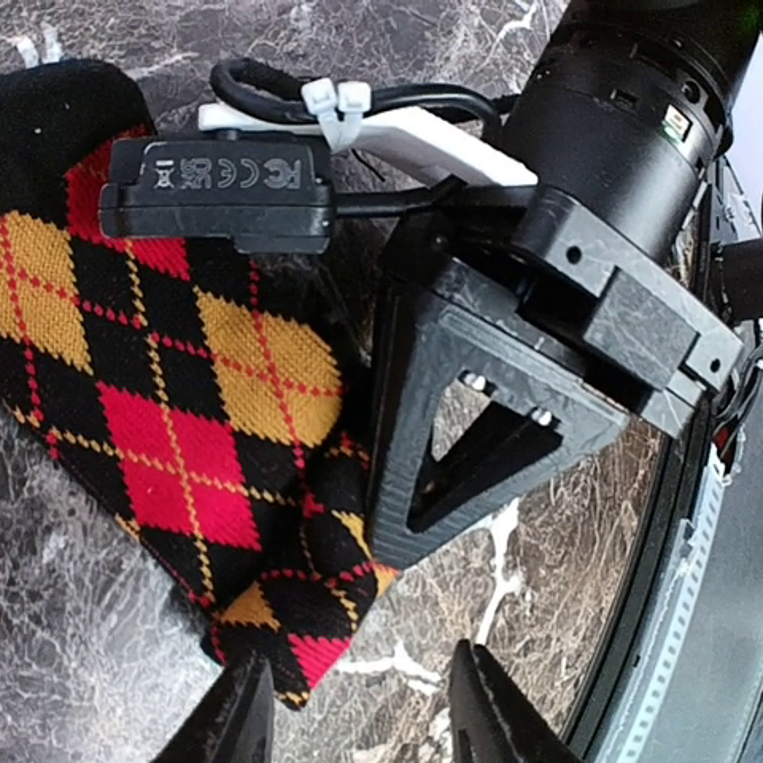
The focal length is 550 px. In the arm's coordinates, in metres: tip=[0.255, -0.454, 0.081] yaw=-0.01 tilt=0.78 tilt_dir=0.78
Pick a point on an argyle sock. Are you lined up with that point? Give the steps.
Argyle sock: at (174, 369)
Where the gripper would land if lowered straight down: (260, 613)
Gap right in the picture ≈ -0.018 m
Gap up in the picture ≈ 0.063 m
Picture right, in the arm's axes = (cos(yaw), sin(yaw)) = (cos(-0.01), sin(-0.01)) = (1.000, -0.010)
Picture up, in the arm's axes = (-sin(yaw), cos(yaw)) = (0.010, 1.000)
Move = gap right · picture right + gap up · picture up = -0.018 · (1.000, -0.010) + 0.063 · (0.010, 1.000) = (-0.017, 0.063) m
Target = tip + move = (0.255, -0.454) + (-0.017, 0.063) = (0.238, -0.391) m
Distance to move = √((-0.017)² + 0.063²) = 0.065 m
Lined up (within 0.02 m)? 0.065 ≥ 0.02, so no
